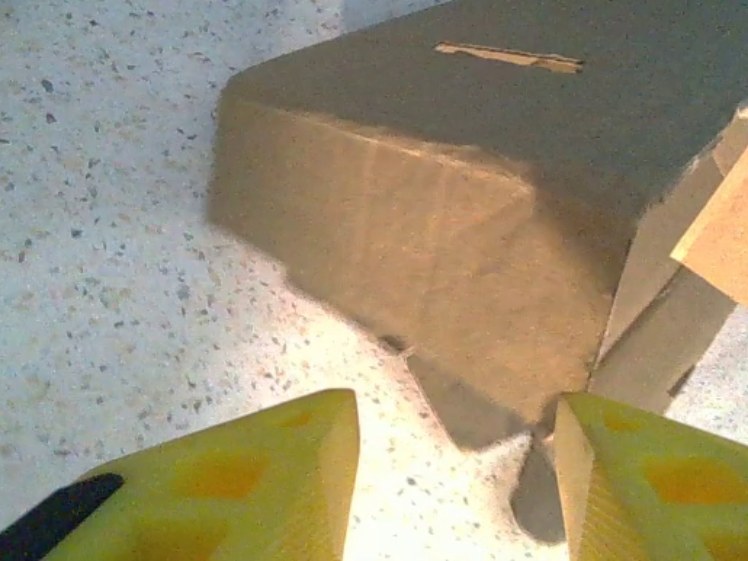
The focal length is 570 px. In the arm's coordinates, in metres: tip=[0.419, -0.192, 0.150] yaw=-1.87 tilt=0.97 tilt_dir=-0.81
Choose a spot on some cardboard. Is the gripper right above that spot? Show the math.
Cardboard: pixel (493, 172)
Spot straight below the gripper: (233, 413)
Offset right in the image ≈ 0.014 m
Offset up in the image ≈ 0.052 m
Image right, in the arm's axes = (cos(yaw), sin(yaw)) = (cos(-1.87), sin(-1.87)) = (-0.295, -0.956)
Image up, in the arm's axes = (-sin(yaw), cos(yaw)) = (0.956, -0.295)
Move = offset right × image right + offset up × image up = 0.014 × (-0.295, -0.956) + 0.052 × (0.956, -0.295) = (0.046, -0.029) m
New position = tip + move = (0.419, -0.192) + (0.046, -0.029) = (0.465, -0.221) m
Distance to move = √(0.046² + (-0.029)²) = 0.054 m
Lined up (within 0.02 m)? 0.054 ≥ 0.02, so no
